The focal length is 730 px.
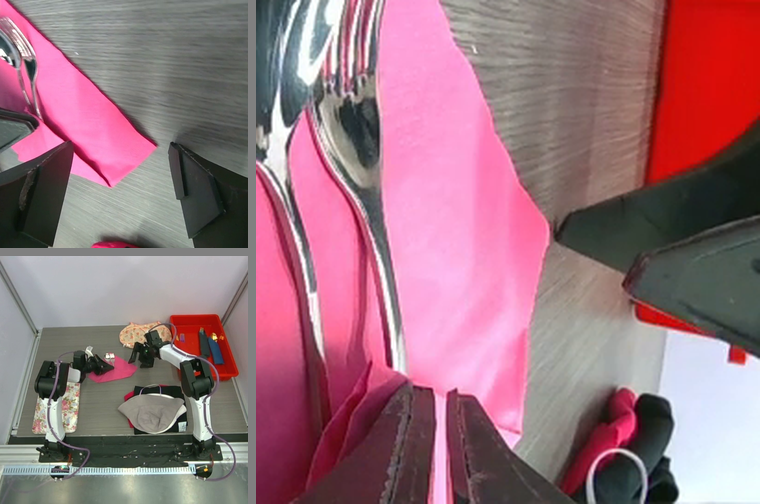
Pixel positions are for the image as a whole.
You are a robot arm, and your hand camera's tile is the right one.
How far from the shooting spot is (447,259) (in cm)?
18.2

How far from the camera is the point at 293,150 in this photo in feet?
0.387

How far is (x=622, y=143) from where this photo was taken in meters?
0.391

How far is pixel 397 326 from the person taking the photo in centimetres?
15.2

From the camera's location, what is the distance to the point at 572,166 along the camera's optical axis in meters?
0.302

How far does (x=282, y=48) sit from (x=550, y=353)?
0.224 meters

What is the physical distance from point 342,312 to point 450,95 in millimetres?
64

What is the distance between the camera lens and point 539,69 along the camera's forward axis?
0.803 ft

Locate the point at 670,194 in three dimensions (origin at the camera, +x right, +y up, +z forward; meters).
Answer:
(0.063, 0.022, 0.292)

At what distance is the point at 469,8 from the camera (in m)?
0.185

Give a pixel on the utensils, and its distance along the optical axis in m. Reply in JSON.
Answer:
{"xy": [347, 133], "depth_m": 0.129}

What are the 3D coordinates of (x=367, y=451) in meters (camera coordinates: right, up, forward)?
(-0.021, -0.029, 0.103)

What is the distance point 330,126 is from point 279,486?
0.065 metres

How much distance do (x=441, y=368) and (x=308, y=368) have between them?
0.205 ft

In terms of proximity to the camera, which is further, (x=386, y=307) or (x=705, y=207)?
(x=705, y=207)

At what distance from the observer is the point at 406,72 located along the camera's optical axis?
0.501 ft

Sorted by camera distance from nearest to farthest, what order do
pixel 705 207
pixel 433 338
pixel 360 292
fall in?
pixel 360 292, pixel 433 338, pixel 705 207

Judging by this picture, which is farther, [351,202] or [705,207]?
[705,207]
